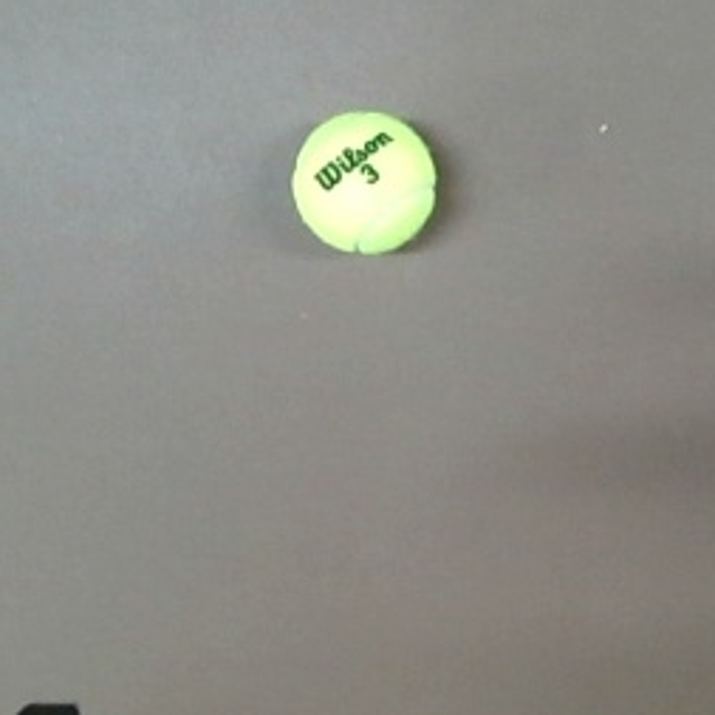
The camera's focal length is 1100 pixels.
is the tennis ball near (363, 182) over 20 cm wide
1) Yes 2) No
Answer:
2
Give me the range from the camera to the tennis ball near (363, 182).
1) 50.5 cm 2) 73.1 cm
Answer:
1
